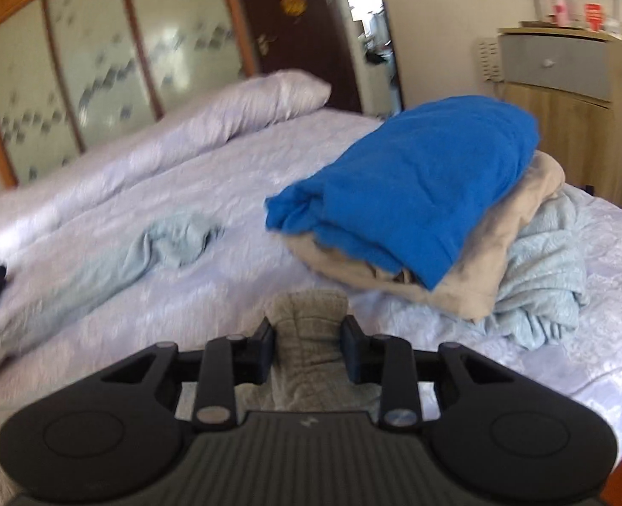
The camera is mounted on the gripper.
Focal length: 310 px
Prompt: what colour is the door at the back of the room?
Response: It's dark brown.

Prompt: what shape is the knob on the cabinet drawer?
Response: The knob is round.

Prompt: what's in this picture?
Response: A black gripper is over a bed with a pale shiny cover, with a stack of folded cloth on it and a wardrobe, a dark door and a small cabinet behind.

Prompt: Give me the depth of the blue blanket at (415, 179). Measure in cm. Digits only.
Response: 20.3

